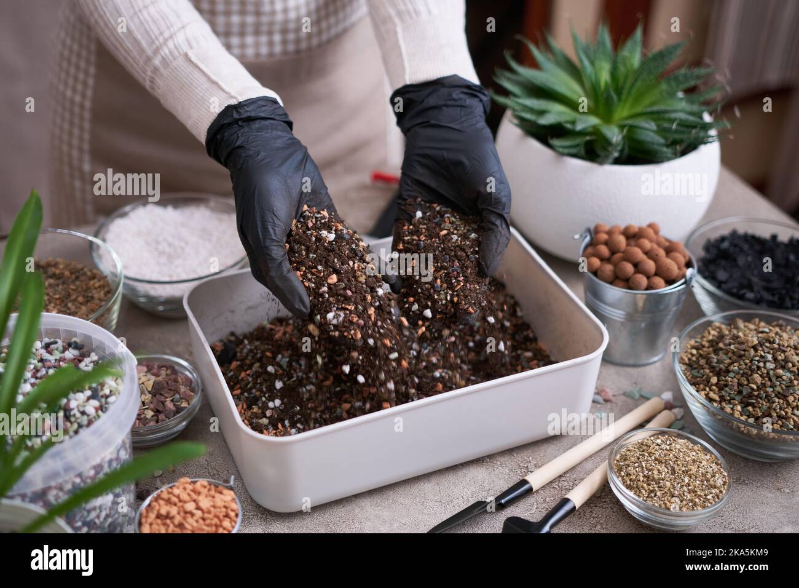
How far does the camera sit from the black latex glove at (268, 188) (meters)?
0.901 meters
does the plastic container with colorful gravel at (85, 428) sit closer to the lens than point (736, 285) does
yes
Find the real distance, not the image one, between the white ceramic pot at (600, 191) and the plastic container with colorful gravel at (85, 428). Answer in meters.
0.537 meters
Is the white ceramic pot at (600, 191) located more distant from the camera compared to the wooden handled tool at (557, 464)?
yes
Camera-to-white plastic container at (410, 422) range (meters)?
0.861 meters
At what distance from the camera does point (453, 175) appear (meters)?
1.009 meters
